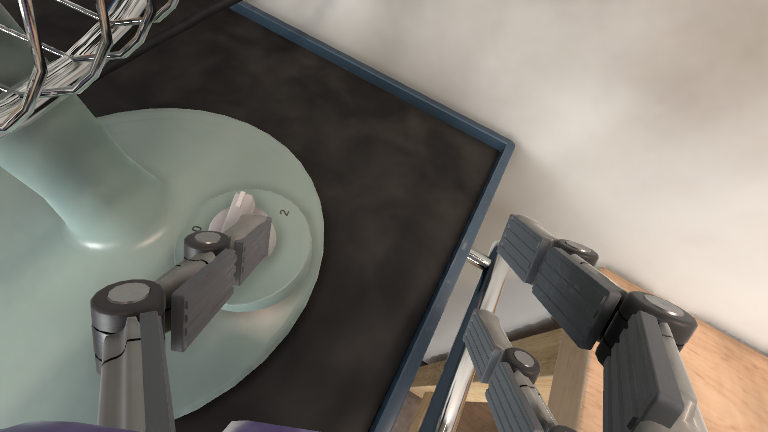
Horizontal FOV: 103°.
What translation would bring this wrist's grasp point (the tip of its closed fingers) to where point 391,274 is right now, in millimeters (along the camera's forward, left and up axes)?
(69, -7, -16)

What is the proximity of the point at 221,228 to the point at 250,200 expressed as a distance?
0.067ft

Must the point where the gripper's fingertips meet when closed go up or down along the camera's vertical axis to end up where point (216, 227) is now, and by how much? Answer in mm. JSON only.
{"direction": "up", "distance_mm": 18}

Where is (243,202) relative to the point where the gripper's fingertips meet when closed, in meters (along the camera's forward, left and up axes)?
(0.007, 0.067, 0.031)

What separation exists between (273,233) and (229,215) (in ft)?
0.08

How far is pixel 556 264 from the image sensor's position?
0.350ft

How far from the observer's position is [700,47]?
0.613 ft

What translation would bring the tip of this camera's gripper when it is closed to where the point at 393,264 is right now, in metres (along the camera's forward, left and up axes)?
(0.073, -0.009, -0.010)

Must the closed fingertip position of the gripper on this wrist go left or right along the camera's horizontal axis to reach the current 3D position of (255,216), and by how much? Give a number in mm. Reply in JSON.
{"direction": "left", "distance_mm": 56}

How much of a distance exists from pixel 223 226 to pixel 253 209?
19 millimetres

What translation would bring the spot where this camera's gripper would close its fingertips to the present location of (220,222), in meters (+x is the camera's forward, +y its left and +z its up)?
(0.012, 0.081, 0.021)

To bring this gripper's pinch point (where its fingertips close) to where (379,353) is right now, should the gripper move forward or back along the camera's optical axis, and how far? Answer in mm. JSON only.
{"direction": "forward", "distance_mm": 43}

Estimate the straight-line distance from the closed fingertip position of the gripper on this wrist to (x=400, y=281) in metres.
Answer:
0.07

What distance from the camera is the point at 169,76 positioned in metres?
0.27

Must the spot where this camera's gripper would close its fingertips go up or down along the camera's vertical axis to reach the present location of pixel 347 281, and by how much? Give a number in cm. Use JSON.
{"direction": "down", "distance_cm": 1.9}

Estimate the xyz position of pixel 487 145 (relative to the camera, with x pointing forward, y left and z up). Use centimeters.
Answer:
(29.6, -9.9, 6.8)

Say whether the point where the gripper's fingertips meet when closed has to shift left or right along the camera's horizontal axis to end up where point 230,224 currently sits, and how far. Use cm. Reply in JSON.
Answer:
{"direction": "left", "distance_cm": 7.0}

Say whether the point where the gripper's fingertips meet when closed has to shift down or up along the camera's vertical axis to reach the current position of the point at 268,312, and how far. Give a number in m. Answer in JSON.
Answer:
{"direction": "down", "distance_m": 0.029}

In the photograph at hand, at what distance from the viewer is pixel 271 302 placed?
16.6 centimetres

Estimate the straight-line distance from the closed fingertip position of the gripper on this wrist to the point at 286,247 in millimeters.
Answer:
60
